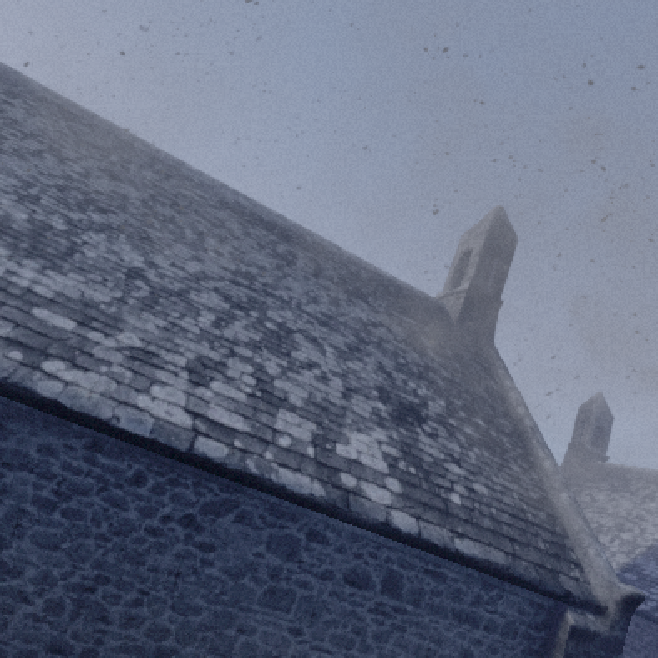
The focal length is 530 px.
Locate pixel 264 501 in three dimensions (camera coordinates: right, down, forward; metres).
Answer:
(-0.83, 2.32, 7.51)

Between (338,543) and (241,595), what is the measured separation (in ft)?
4.63

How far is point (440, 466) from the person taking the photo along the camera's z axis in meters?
9.62

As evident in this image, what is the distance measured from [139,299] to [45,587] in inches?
161

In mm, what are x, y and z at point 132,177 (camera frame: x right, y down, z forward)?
(-4302, -3388, 12178)

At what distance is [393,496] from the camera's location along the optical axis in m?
8.39

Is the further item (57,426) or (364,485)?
(364,485)

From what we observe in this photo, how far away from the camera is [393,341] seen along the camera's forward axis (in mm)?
12443

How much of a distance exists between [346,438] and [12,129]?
906 cm

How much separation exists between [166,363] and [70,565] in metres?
2.71

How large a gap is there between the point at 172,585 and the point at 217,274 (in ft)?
18.4

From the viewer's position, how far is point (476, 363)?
1404 cm

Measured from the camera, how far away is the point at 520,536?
365 inches

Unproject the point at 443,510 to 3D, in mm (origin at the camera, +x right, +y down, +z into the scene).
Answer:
(1901, 2934, 8756)

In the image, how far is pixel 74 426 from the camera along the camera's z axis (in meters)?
6.90

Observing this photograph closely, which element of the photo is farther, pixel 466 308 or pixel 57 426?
pixel 466 308

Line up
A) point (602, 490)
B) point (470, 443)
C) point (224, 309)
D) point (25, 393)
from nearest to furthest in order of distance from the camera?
point (25, 393), point (224, 309), point (470, 443), point (602, 490)

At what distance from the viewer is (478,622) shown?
834 centimetres

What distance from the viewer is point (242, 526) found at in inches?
291

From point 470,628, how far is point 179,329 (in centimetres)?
645

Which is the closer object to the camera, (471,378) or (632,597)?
(632,597)

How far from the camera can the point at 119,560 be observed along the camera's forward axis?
688cm

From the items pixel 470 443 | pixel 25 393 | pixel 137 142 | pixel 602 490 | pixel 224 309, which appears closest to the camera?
pixel 25 393
